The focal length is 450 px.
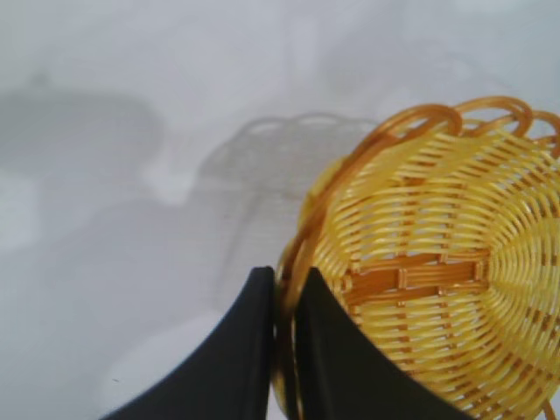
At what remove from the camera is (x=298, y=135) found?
10.09 inches

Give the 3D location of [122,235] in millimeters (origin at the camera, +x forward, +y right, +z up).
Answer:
(238, -86, -20)

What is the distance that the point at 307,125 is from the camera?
0.26 meters

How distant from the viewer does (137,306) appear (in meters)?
0.24

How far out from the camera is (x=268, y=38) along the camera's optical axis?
0.24 meters

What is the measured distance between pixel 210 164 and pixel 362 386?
19.0cm

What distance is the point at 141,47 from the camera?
22.4 centimetres

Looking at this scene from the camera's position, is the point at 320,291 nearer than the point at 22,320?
Yes

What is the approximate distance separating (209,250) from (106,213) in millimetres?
57

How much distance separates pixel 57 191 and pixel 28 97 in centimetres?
4.6

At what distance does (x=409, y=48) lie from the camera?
0.26 meters

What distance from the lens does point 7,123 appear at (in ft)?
0.71

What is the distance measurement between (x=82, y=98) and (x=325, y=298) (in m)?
0.18

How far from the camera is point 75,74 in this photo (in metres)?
0.22

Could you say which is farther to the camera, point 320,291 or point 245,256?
point 245,256

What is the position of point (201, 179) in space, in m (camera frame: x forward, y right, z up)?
(0.246, -0.046, 0.010)

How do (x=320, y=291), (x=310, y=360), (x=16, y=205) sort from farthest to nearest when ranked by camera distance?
(x=16, y=205), (x=320, y=291), (x=310, y=360)

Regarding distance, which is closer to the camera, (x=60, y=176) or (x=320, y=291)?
(x=320, y=291)

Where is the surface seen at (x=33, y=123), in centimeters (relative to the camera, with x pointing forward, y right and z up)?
(22.0, -12.2, 3.6)

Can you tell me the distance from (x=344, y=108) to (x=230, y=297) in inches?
4.96

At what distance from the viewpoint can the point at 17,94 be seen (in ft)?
0.70

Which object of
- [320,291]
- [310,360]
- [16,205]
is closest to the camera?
[310,360]

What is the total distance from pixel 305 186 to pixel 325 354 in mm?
184
